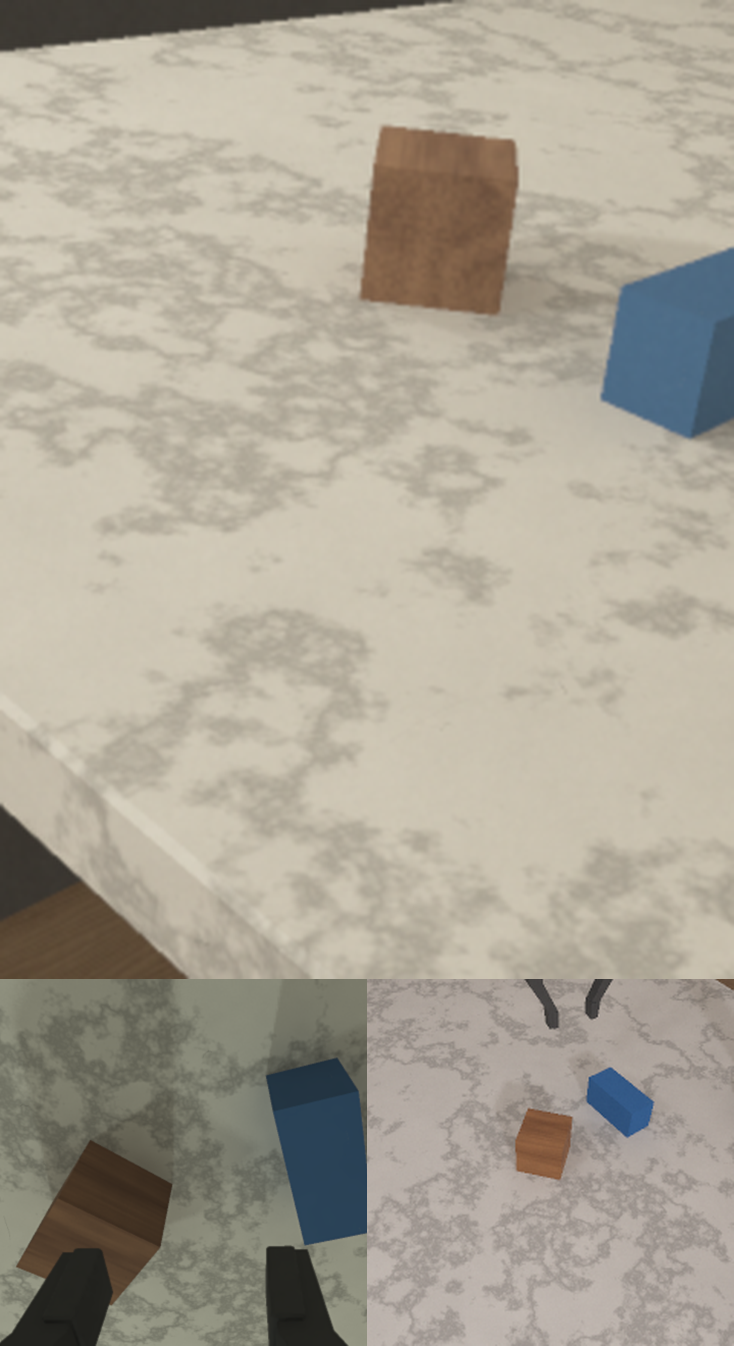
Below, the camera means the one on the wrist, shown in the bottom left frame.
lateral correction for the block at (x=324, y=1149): Right by 4.7 cm
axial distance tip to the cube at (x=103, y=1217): 7.4 cm
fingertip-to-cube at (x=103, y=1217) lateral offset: Left by 4.7 cm
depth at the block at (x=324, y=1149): 17.6 cm
